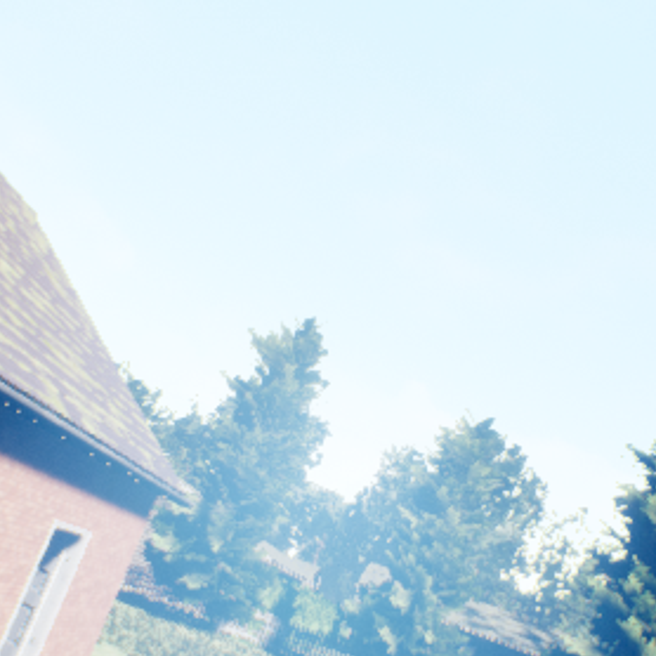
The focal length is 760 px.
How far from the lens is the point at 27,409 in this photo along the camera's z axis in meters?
7.97

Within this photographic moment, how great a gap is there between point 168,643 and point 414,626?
9253 millimetres

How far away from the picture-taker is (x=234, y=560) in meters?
27.7

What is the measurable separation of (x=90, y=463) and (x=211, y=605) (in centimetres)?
1772

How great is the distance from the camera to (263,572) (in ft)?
85.7

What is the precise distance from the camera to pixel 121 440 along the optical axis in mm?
11195

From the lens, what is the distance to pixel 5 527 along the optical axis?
348 inches

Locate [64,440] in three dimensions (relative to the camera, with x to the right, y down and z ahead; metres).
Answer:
(-3.35, 1.49, 9.55)

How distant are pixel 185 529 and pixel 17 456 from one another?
19.3 metres

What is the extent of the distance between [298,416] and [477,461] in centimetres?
726

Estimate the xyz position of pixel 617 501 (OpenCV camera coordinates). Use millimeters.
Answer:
(10222, 6246, 25883)

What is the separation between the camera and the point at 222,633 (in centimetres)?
2788

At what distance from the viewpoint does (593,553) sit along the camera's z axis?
83.5ft

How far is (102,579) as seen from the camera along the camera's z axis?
11.8 m

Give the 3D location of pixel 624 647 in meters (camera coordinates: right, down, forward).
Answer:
(9.95, 10.78, 23.83)

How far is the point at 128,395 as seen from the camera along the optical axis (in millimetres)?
14160

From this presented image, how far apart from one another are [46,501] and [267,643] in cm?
2002

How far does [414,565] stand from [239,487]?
6.91m
